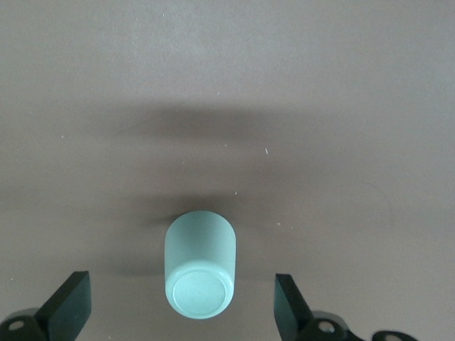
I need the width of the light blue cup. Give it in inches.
2.4
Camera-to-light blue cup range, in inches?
11.1
